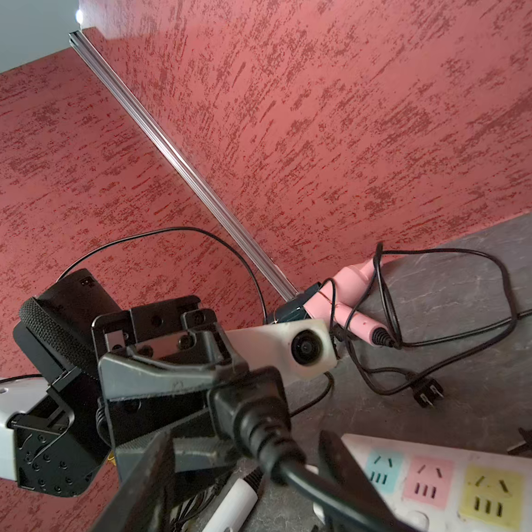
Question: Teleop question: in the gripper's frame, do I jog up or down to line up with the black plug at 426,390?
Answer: down

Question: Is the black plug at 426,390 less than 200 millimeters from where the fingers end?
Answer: no

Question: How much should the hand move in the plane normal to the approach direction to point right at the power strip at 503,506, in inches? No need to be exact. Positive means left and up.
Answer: -6, -5

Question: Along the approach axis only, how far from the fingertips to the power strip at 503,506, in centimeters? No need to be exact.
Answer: 5

